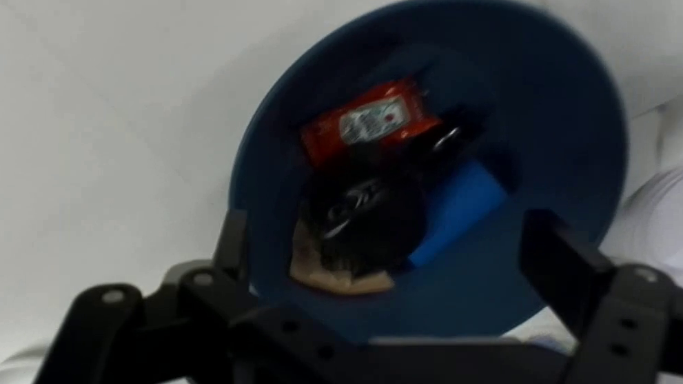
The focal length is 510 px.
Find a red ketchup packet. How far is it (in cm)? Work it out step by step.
Location: (387, 116)
Endpoints: (309, 155), (421, 97)
Size in pixels = sqrt((421 - 309)^2 + (155 - 97)^2) = 126 px
Actual size ≈ 6.3 cm
Depth = focal length * actual size / size in pixels = 510 * 6.3 / 126 = 25.5 cm
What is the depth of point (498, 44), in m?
0.23
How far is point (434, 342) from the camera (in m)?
0.10
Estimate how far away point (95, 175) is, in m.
0.27
